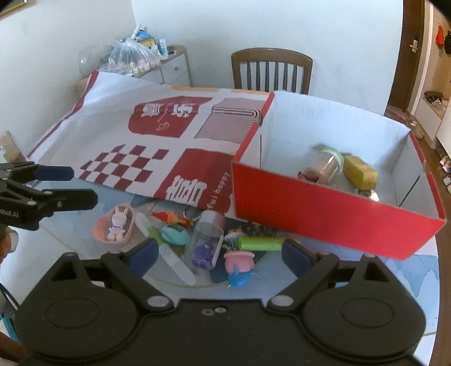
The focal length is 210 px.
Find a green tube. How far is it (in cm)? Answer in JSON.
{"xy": [259, 243], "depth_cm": 24.5}
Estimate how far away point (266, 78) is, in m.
1.11
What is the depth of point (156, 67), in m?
0.88
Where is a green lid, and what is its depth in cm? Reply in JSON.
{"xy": [336, 153], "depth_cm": 31.1}
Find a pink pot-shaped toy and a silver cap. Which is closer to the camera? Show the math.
Pink pot-shaped toy: pixel (240, 259), depth: about 23.3 cm
Silver cap: pixel (212, 218), depth: about 26.2 cm
Compare the depths: 23.3 < 26.2
Closer: pink pot-shaped toy
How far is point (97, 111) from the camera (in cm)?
63.9
